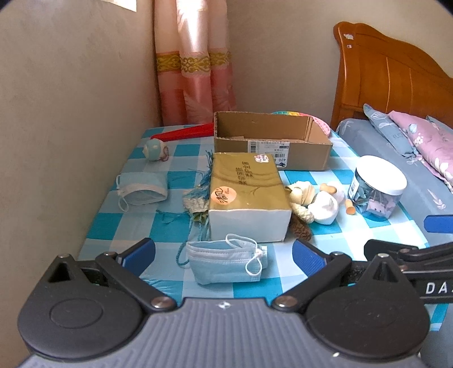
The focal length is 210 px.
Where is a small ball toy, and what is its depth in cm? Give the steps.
Pixel: (154, 149)
Edges: (155, 138), (156, 161)
Size in the image = sqrt((156 - 155)^2 + (161 - 138)^2) = 23 px
Real size: about 4.6 cm
Depth = focal length * real size / size in the image = 210 * 4.6 / 23 = 42.0 cm
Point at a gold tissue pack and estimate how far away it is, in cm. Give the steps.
Pixel: (246, 190)
Edges: (210, 194), (288, 197)
Size in the image = sqrt((288 - 210)^2 + (197 - 194)^2) = 78 px
Real size: about 9.4 cm
Depth = focal length * real size / size in the image = 210 * 9.4 / 78 = 25.3 cm
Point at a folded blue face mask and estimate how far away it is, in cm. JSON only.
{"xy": [226, 262], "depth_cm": 20.3}
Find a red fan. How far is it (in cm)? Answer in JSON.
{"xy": [184, 133], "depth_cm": 50.9}
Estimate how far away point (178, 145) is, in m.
0.487
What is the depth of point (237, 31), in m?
0.909
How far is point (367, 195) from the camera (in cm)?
28.1
